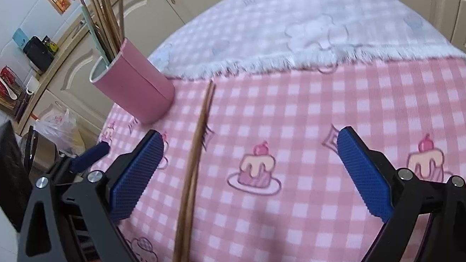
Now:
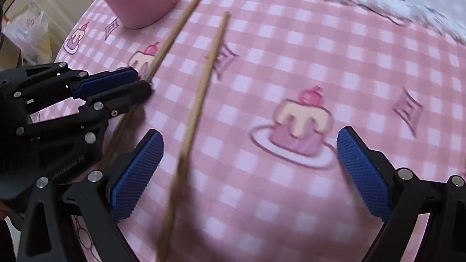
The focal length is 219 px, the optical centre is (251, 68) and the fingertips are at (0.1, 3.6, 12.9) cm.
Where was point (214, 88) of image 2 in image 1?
[203, 156]
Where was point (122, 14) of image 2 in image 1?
[137, 116]
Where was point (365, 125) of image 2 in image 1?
[300, 160]
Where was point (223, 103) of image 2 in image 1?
[209, 164]
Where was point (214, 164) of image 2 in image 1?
[209, 202]
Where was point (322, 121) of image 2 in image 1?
[269, 164]
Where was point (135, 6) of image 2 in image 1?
[144, 109]
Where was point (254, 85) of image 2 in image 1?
[226, 149]
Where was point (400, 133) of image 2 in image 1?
[329, 160]
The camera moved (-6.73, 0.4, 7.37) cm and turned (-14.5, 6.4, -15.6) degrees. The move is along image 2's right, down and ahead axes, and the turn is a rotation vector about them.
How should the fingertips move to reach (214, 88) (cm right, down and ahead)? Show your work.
Match in image 1: (203, 156)
Lens distortion: too large to triangulate
Depth by eye ≈ 15.5 cm
Right of the camera = (x - centre x) * depth / focal length = (214 - 251) * 15.5 / 219 = -2.6 cm
Down from the camera = (y - centre y) * depth / focal length = (88 - 68) * 15.5 / 219 = 1.4 cm
From the fingertips = (right, down, depth) - fingertips = (-2.6, 1.4, 15.5) - (0.1, 3.6, 12.9) = (-2.7, -2.2, 2.6) cm
Would closing now pinch that exact spot? no
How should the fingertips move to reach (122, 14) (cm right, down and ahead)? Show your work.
Match in image 1: (137, 116)
Lens distortion: significant, but it mostly cancels in the depth
With the camera's turn undone = (137, 116) rotated by (14.5, -6.4, 15.6) degrees = (103, 24)
Disparity in x = 103 - 122 = -19 px
Pixels from centre = 103 - 251 = -148 px
Depth = (focal length * move right - pixels from centre * move ahead) / disparity = (219 * (-6.73) - (-148) * 7.37) / (-19) = (-1473.87 - (-1090.76)) / (-19) = -383.11 / (-19) = 20.2 cm
Right of the camera ≈ -13.9 cm
Down from the camera ≈ -5.8 cm
From the fingertips = (right, down, depth) - fingertips = (-13.9, -5.8, 20.2) - (0.1, 3.6, 12.9) = (-14.0, -9.4, 7.3) cm
Would closing now pinch that exact spot? no
